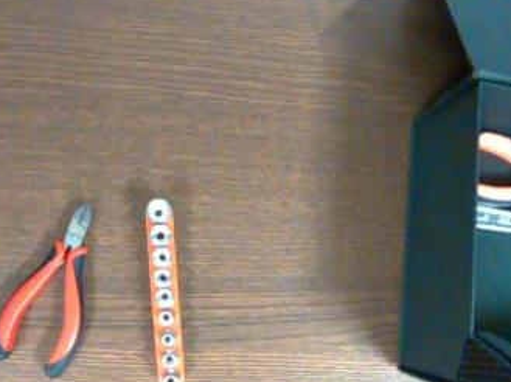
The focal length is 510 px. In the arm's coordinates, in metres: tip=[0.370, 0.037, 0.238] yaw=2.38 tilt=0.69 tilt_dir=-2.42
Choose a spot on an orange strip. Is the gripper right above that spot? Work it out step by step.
Orange strip: pixel (165, 294)
Where the gripper would land: (196, 320)
Gap right in the image ~ -0.021 m
Gap up in the image ~ 0.016 m
Image right, in the arm's axes = (cos(yaw), sin(yaw)) = (cos(2.38), sin(2.38)) = (-0.724, 0.690)
Image up, in the arm's axes = (-sin(yaw), cos(yaw)) = (-0.690, -0.724)
Move = gap right * image right + gap up * image up = -0.021 * (-0.724, 0.690) + 0.016 * (-0.690, -0.724) = (0.004, -0.026) m
Target = tip + move = (0.370, 0.037) + (0.004, -0.026) = (0.374, 0.011) m
Distance to move = sqrt(0.004**2 + (-0.026)**2) = 0.026 m
Lined up (within 0.02 m)? 0.026 >= 0.02, so no
